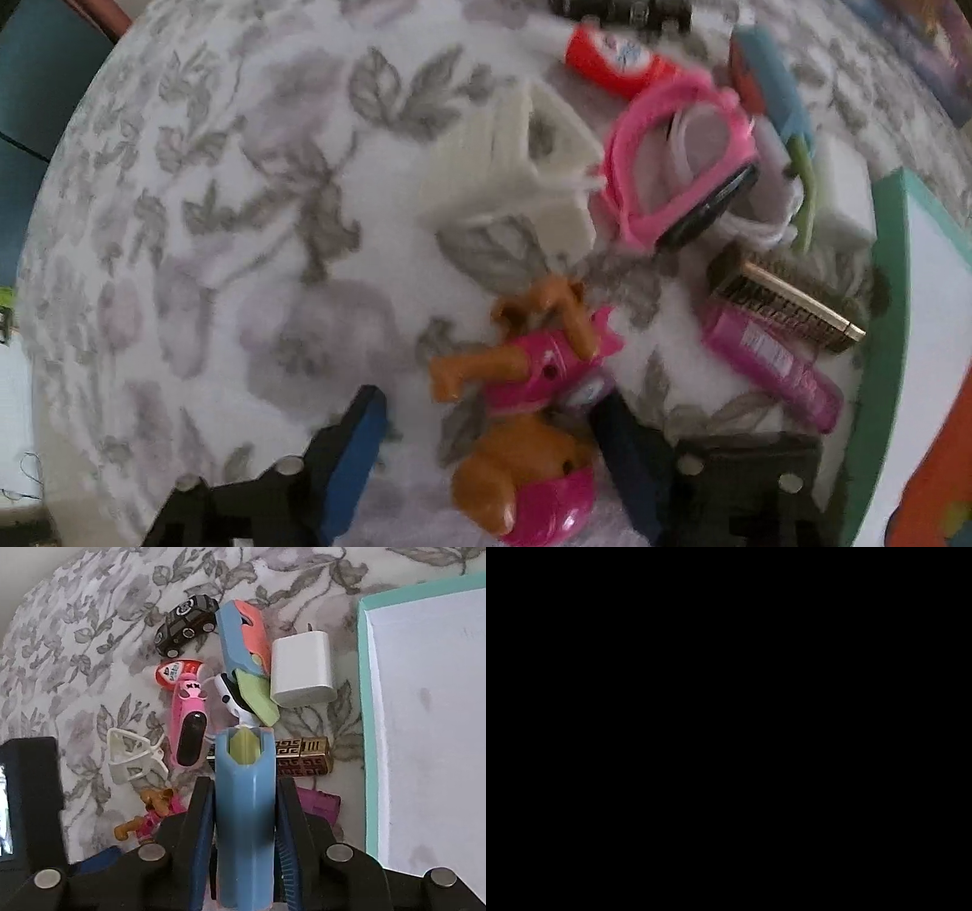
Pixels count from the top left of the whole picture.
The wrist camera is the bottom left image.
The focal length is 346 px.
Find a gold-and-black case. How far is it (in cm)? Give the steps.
Pixel: (299, 754)
Edges: (302, 738), (305, 776)
Size in pixels = sqrt((305 - 302)^2 + (776 - 738)^2) = 38 px
Real size ≈ 2.4 cm
Depth = focal length * real size / size in pixels = 346 * 2.4 / 38 = 21.9 cm
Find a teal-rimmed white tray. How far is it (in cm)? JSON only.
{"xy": [369, 694], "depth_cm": 18.9}
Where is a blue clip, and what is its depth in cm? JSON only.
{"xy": [243, 828], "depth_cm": 10.2}
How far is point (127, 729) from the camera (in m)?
0.319
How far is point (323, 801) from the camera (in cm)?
19.4
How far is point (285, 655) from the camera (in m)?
0.229
